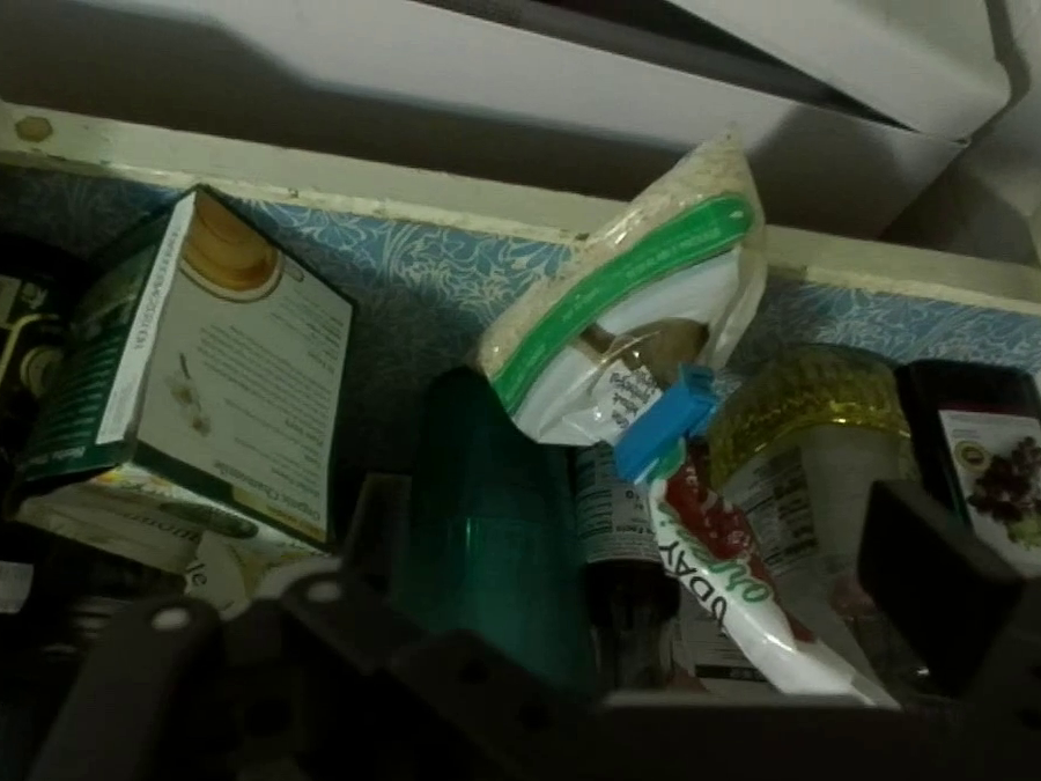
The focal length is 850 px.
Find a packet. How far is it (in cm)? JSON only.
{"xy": [643, 310], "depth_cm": 28.2}
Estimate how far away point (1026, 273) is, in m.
0.343
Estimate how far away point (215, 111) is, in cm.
38.7
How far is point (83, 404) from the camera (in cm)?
25.4
